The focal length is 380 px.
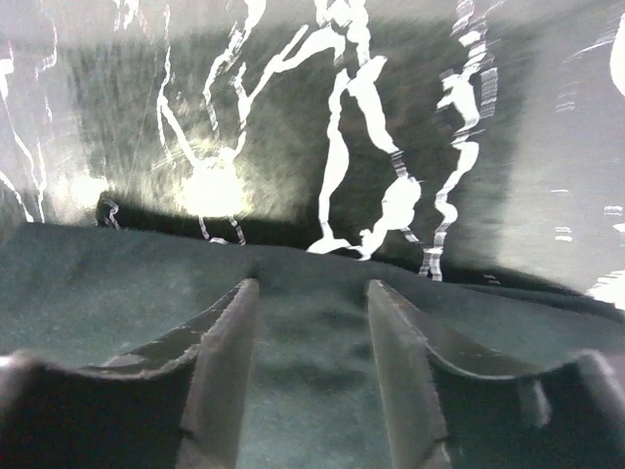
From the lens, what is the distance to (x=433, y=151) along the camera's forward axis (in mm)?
137

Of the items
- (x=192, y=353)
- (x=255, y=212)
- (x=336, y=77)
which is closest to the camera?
(x=192, y=353)

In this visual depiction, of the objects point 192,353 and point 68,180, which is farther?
point 68,180

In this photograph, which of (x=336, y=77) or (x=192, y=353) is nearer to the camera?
(x=192, y=353)

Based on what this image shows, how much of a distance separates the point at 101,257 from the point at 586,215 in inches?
7.10

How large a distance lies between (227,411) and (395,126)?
105mm

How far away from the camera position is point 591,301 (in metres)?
0.15

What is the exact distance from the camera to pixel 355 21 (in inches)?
4.91

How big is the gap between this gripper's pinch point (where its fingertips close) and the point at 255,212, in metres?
0.04

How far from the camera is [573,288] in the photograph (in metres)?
0.15

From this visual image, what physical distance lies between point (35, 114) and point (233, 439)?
14.2 cm

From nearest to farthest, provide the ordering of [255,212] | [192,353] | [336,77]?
[192,353] < [336,77] < [255,212]

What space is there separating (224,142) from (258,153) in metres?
0.01

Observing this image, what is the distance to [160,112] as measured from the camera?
0.14 metres

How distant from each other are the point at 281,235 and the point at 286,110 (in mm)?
49

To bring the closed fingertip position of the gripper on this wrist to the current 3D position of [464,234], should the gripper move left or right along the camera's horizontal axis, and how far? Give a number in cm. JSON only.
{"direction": "right", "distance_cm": 5.9}

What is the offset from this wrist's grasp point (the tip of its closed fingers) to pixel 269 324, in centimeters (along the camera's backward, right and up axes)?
(-0.1, -1.7, -1.4)

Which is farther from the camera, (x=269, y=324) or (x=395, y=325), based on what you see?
(x=269, y=324)

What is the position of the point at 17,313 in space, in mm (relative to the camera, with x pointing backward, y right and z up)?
(-138, -109, -27)

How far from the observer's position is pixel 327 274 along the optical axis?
0.479 feet

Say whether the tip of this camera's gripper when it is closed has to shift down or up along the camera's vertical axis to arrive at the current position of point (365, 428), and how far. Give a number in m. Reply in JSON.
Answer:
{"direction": "down", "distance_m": 0.062}

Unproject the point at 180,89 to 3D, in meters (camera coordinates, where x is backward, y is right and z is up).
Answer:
(-0.138, -0.050, 0.054)

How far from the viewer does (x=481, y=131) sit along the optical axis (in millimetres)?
133

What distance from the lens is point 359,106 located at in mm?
134

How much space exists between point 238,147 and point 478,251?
101mm

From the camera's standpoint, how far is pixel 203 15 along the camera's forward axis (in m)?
0.13

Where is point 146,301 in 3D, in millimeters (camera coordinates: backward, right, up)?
(-141, -63, -23)
